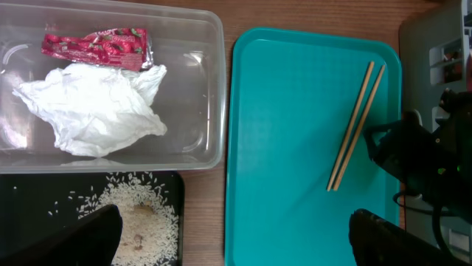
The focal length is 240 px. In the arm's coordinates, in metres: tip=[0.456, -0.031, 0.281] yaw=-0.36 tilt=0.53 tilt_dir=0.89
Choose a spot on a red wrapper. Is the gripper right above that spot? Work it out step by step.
Red wrapper: at (113, 47)
Going straight down, the gripper lands at: (204, 166)
Error right in the image: about -0.123 m
Error up in the image: about 0.157 m
Image right, in the arm's axes = (cos(yaw), sin(yaw)) = (cos(-0.36), sin(-0.36)) = (0.936, -0.352)
Image up, in the arm's axes = (-sin(yaw), cos(yaw)) = (0.352, 0.936)
Move = error right * image right + error up * image up = -0.123 * (0.936, -0.352) + 0.157 * (0.352, 0.936) = (-0.060, 0.190) m
New position = tip + move = (0.456, -0.031) + (-0.060, 0.190) = (0.396, 0.159) m
Length of the move = sqrt((-0.060)^2 + 0.190^2) = 0.199 m
Lined up (within 0.02 m)? 0.199 >= 0.02, so no
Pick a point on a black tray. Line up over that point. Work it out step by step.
Black tray: at (28, 224)
Going straight down, the gripper lands at: (204, 166)
Error right in the image: about -0.241 m
Error up in the image: about -0.087 m
Image right, in the arm's axes = (cos(yaw), sin(yaw)) = (cos(-0.36), sin(-0.36)) = (0.936, -0.352)
Image up, in the arm's axes = (-sin(yaw), cos(yaw)) = (0.352, 0.936)
Move = error right * image right + error up * image up = -0.241 * (0.936, -0.352) + (-0.087) * (0.352, 0.936) = (-0.256, 0.003) m
New position = tip + move = (0.456, -0.031) + (-0.256, 0.003) = (0.200, -0.028) m
Length of the move = sqrt((-0.256)^2 + 0.003^2) = 0.256 m
Already lined up (within 0.02 m)? 0.256 >= 0.02, so no
